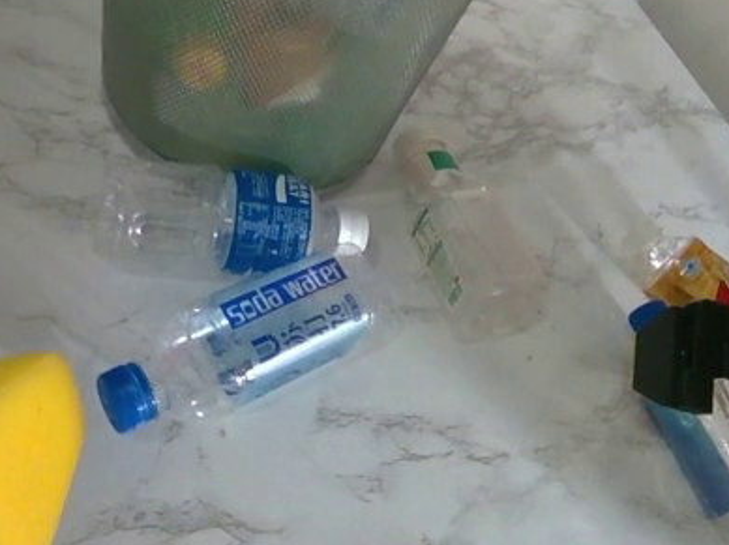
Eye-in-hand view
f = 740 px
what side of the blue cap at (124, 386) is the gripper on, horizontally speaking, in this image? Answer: Right.
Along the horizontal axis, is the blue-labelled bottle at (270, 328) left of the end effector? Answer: Yes.
